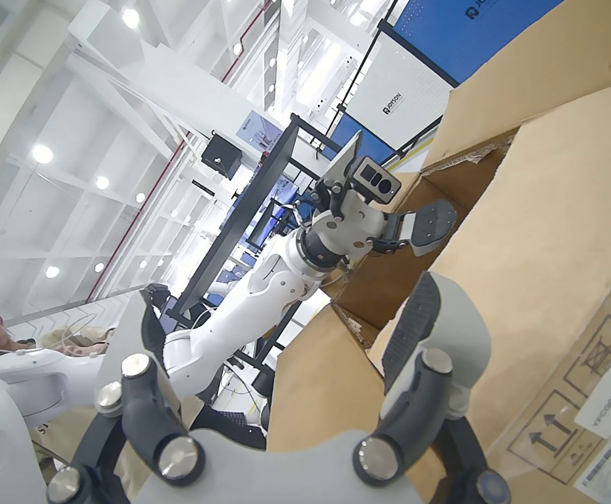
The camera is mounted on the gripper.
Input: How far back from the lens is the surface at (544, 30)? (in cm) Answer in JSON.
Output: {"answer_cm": 22.8}
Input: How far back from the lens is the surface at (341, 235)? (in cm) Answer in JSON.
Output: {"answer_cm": 29.3}
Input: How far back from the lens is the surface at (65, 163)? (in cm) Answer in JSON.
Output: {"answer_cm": 378.3}
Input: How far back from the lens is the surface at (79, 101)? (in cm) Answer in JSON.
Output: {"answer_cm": 365.0}
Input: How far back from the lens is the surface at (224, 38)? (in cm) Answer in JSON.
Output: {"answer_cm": 463.5}
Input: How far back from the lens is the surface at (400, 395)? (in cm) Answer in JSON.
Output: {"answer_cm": 7.0}
